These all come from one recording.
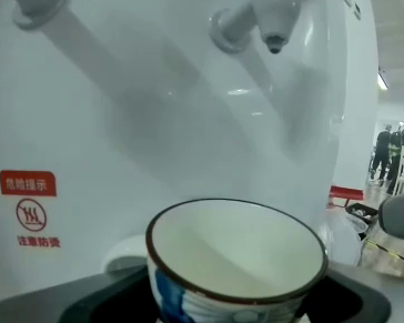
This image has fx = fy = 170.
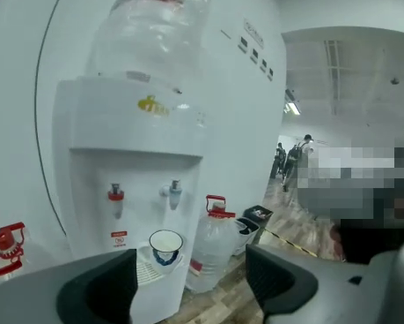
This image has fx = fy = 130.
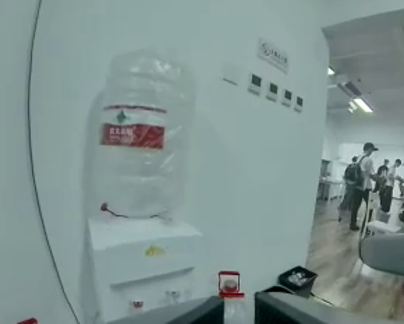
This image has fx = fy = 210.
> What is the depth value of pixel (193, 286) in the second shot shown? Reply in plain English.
It's about 0.510 m away.
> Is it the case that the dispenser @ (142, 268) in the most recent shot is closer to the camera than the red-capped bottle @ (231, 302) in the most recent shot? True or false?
true
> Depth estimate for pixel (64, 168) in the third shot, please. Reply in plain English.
Depth: 0.613 m.
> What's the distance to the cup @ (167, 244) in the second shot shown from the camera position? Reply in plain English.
Around 0.264 m.
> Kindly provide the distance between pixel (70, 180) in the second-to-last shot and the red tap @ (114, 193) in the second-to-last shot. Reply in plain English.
They're about 0.071 m apart.
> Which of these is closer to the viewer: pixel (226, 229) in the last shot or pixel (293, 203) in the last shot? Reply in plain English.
Pixel (226, 229) in the last shot is closer to the camera.
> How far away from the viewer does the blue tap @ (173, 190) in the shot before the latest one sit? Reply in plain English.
Roughly 0.240 m.
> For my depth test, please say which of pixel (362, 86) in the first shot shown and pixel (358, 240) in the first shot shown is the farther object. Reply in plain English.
Pixel (362, 86) in the first shot shown is further away.
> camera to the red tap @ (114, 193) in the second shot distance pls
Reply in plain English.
It's roughly 0.171 m from the lens.
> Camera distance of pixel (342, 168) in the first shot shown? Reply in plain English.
Approximately 0.623 m.
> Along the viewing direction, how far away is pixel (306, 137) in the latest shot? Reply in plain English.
1.290 m or so.
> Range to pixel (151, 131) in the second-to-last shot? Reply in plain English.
0.205 m.
